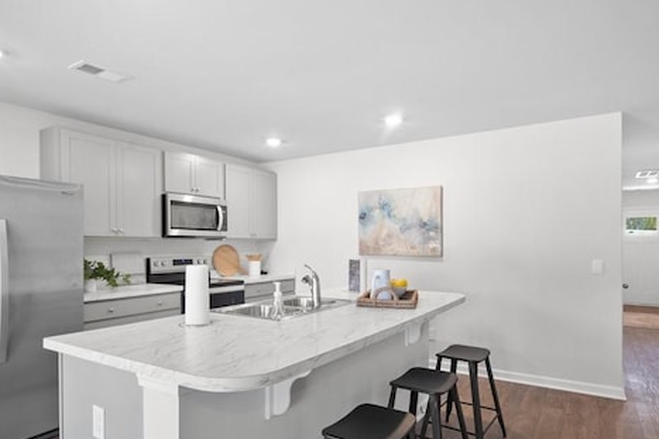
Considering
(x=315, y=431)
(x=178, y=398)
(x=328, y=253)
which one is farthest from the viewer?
(x=328, y=253)

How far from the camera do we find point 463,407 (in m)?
3.29

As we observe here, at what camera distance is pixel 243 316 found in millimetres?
2137

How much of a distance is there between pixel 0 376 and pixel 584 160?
4.57 meters

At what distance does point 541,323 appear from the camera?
377cm

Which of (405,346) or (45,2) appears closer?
(45,2)

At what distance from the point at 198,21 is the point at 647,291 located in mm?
9294

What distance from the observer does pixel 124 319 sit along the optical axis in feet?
11.3

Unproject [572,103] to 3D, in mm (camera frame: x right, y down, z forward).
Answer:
(1899, -896, 3323)

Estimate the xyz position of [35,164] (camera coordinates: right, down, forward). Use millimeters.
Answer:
(-2359, -432, 3622)

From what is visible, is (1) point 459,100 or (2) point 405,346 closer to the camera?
(2) point 405,346

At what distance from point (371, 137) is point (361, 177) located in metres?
0.61

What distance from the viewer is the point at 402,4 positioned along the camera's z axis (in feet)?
6.74

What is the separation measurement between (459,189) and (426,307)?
2097mm

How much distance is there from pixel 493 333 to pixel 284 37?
126 inches

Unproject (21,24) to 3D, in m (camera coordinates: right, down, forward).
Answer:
(-1.52, -0.96, 2.29)

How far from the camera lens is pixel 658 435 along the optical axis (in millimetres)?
2699

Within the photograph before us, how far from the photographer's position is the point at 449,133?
13.9 ft

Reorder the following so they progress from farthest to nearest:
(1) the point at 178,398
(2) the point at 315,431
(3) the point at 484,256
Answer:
(3) the point at 484,256, (2) the point at 315,431, (1) the point at 178,398

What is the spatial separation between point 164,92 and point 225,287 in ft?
6.47

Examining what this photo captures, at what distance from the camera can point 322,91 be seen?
317 cm

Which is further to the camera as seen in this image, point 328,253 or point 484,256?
point 328,253

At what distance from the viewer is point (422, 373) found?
227 centimetres
